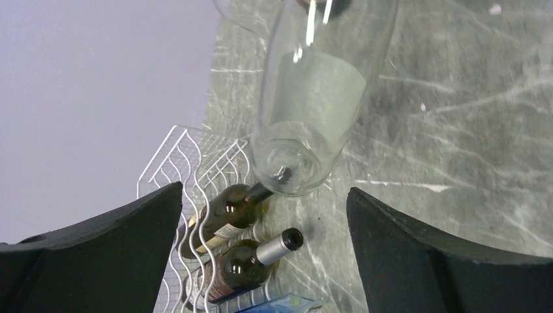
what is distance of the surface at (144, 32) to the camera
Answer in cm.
66.2 cm

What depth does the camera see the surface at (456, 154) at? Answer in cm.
27.2 cm

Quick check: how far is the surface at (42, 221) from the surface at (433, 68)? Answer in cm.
71.4 cm

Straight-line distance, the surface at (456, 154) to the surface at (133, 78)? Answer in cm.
65.7 cm

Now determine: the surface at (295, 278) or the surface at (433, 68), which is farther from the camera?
the surface at (295, 278)

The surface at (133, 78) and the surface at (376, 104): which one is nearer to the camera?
the surface at (376, 104)

